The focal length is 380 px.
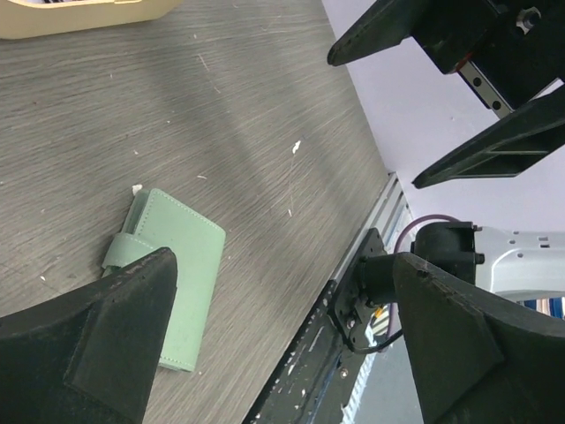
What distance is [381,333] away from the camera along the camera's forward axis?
51.5cm

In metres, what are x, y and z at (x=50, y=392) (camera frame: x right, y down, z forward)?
(-0.044, 0.034, 0.072)

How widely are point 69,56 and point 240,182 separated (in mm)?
165

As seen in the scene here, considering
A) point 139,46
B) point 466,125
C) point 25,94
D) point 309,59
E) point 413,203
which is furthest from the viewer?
point 413,203

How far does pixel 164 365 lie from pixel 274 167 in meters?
0.235

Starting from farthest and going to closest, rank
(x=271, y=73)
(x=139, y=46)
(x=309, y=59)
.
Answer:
1. (x=309, y=59)
2. (x=271, y=73)
3. (x=139, y=46)

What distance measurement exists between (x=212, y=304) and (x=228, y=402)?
74 millimetres

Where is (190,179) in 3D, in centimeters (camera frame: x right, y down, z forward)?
(-7.3, -2.6, 30.5)

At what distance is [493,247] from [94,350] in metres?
0.413

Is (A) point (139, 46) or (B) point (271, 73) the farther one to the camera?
(B) point (271, 73)

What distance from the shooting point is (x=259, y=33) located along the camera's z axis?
0.446m

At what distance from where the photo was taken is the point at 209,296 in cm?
27.2

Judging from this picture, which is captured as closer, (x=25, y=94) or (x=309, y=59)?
(x=25, y=94)

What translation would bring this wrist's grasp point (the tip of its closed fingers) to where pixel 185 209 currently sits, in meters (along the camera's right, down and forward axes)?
(-0.069, -0.020, 0.121)

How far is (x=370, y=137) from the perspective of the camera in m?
0.684

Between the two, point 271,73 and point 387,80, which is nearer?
point 271,73

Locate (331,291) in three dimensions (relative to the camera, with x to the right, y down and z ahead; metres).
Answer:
(0.058, 0.093, 0.445)

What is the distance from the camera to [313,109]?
518 millimetres

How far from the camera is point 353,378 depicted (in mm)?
433

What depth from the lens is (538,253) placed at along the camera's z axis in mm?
381

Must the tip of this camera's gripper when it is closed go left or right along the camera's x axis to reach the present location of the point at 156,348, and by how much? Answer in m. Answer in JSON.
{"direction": "left", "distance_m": 0.043}

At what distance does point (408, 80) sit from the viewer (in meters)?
0.654

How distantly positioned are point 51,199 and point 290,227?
0.774 feet

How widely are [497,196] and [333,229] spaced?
385 millimetres

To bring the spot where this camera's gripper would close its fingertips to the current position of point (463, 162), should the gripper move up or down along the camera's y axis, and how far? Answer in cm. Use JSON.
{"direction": "up", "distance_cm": 4.5}

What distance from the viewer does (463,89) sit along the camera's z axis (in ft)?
2.056

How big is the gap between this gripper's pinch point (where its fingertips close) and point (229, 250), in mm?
182
